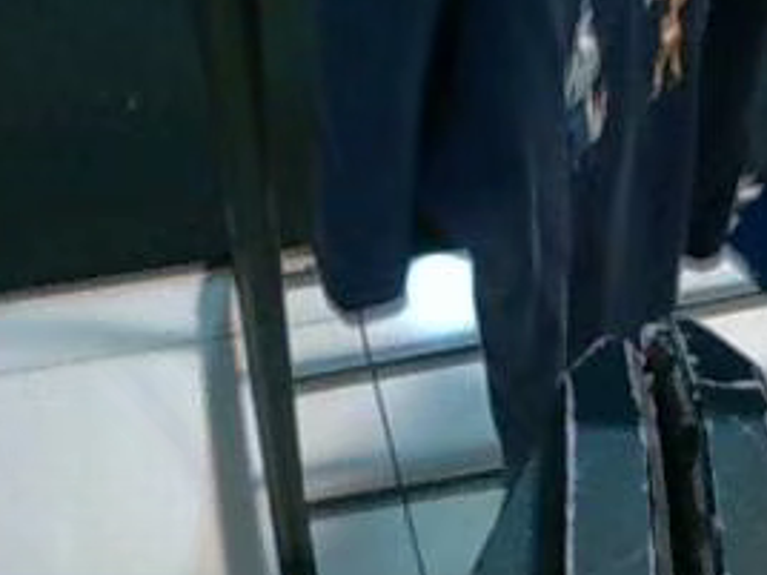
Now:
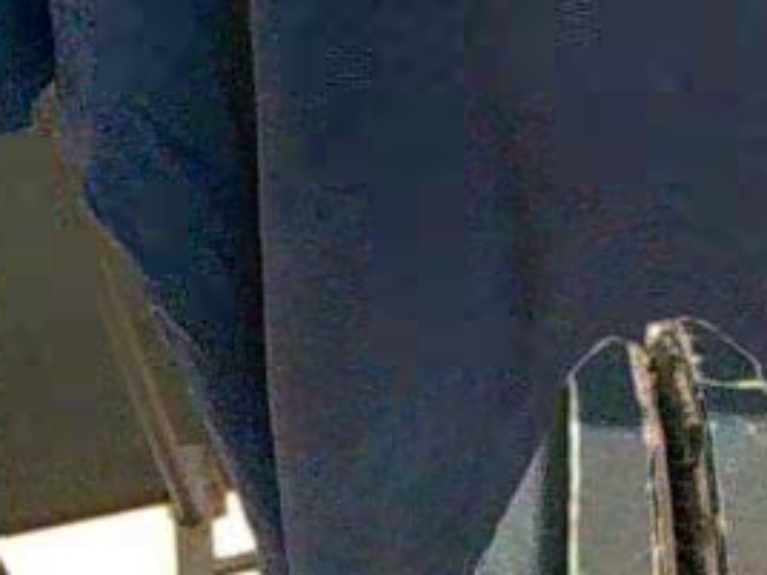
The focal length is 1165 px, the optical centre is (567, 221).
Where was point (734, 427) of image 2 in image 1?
on the gripper
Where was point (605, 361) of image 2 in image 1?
on the gripper
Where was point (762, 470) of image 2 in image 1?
on the gripper
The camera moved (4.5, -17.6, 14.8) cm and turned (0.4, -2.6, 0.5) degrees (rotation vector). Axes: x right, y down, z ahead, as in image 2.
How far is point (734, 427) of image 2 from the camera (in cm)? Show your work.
Match in image 1: it moves with the camera, so can't triangulate
Depth ~ 8.7 cm
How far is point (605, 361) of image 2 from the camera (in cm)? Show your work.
Match in image 1: it moves with the camera, so can't triangulate
Depth ~ 9.6 cm
